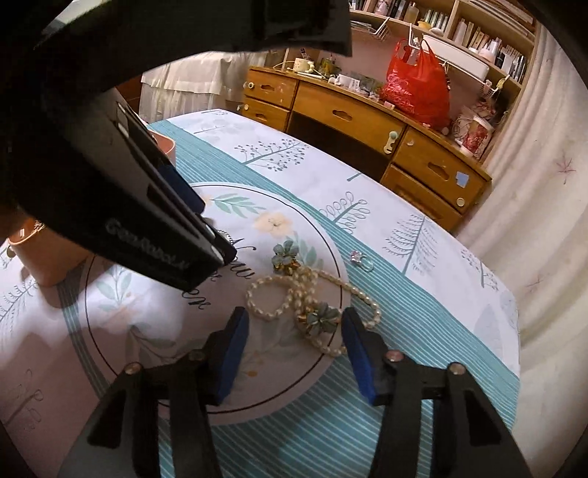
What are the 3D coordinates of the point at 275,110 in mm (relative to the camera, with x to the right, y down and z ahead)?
(-96, -674, 904)

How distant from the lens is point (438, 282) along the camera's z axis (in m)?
0.19

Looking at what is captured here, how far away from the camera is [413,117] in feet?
2.35

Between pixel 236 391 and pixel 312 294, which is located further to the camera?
pixel 312 294

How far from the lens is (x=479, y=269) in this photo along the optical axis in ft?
0.76

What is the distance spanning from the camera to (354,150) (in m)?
0.87

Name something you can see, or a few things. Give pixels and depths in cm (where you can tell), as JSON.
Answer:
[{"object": "red bag", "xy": [415, 88], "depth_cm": 60.4}, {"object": "necklace", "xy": [294, 291]}, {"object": "wooden desk", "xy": [349, 114], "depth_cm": 72.2}]

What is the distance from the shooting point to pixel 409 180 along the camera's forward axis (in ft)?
2.33

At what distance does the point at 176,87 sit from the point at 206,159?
146.5cm

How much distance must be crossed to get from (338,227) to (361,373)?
147 millimetres

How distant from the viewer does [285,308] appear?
0.14 m

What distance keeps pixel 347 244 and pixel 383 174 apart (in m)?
0.72

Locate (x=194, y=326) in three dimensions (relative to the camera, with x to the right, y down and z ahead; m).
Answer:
(-0.059, 0.043, 0.117)

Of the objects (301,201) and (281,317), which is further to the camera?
(301,201)

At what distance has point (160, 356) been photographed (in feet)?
0.33

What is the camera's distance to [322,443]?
0.289 feet

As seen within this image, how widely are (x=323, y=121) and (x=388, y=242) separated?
795 mm
